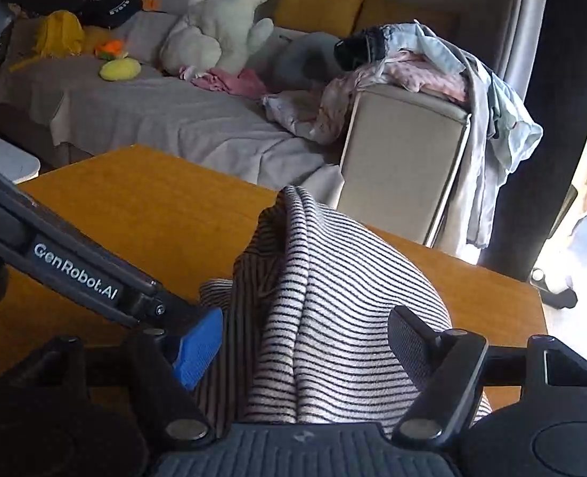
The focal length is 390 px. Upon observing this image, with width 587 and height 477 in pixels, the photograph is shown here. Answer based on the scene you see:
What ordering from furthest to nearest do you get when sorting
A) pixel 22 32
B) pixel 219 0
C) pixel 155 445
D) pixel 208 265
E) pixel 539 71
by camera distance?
pixel 22 32 → pixel 219 0 → pixel 539 71 → pixel 208 265 → pixel 155 445

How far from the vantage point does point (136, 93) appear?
121.2 cm

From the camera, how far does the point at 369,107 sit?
0.787 metres

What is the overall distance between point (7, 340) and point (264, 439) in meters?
0.245

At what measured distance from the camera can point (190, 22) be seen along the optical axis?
151.1cm

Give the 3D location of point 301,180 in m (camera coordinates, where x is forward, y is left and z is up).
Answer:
(0.892, -0.019, 0.131)

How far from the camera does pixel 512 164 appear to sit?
3.094 ft

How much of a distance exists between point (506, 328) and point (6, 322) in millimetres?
420

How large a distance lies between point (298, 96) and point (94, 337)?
101.2cm

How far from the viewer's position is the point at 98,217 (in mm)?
367

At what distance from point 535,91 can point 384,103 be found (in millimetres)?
613

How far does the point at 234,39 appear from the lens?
139.1 cm

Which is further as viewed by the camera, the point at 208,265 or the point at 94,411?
the point at 208,265

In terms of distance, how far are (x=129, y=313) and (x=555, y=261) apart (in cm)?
176.0

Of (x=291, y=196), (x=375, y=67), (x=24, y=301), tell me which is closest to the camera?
(x=291, y=196)

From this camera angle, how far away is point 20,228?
0.106 meters

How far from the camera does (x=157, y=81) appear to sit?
133.3cm

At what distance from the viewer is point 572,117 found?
97.9cm

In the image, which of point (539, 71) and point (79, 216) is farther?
point (539, 71)

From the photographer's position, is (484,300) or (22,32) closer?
(484,300)

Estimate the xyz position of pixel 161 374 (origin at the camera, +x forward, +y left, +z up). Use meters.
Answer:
(0.075, 0.027, -0.028)

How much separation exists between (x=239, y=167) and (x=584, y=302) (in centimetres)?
168.9

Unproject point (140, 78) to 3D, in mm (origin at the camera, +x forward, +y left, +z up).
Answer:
(1364, 592, 607)
